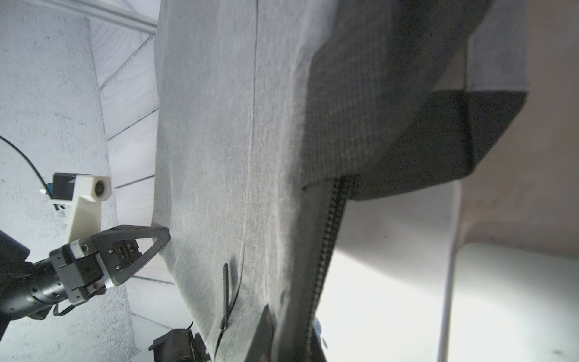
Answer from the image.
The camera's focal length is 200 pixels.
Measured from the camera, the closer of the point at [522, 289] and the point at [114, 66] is the point at [522, 289].
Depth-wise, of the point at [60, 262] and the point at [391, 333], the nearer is the point at [391, 333].
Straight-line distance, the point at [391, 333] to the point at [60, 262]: 13 inches.
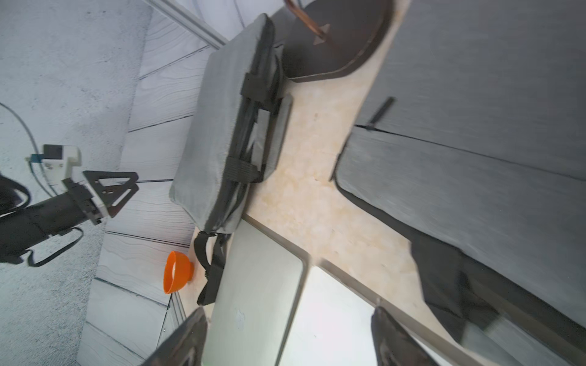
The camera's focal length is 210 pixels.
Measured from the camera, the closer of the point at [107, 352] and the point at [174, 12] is the point at [174, 12].
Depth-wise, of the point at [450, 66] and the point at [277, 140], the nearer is the point at [450, 66].
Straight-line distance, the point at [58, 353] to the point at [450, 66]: 40 inches.
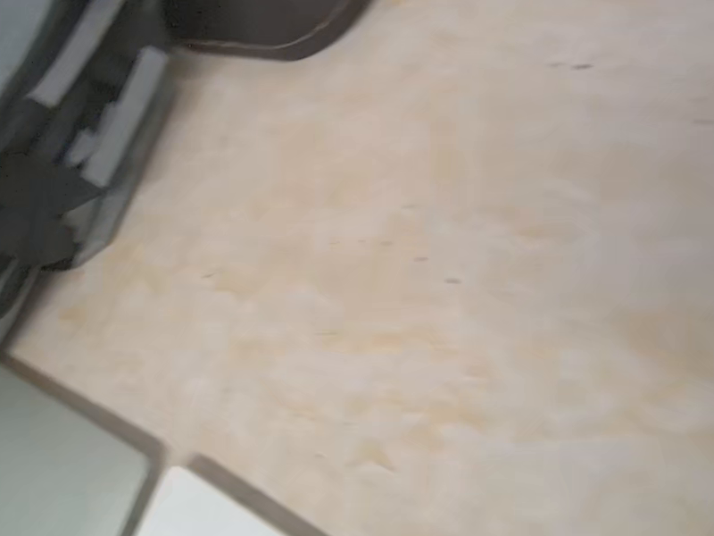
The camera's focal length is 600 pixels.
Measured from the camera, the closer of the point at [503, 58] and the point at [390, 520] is the point at [390, 520].
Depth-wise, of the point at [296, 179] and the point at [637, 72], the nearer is the point at [637, 72].
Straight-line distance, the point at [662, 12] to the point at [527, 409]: 8 inches.
